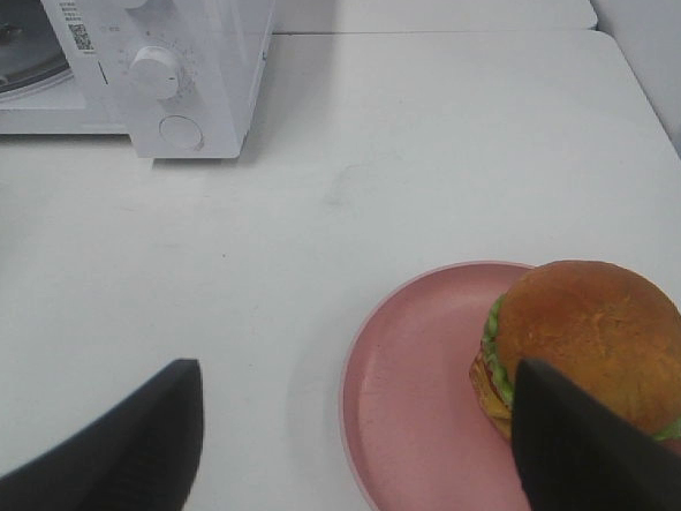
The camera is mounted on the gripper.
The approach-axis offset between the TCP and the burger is 145 mm.
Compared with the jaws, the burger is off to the right.
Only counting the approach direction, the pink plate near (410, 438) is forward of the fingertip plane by 189 mm.
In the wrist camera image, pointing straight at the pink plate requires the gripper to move down.
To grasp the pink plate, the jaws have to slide right.
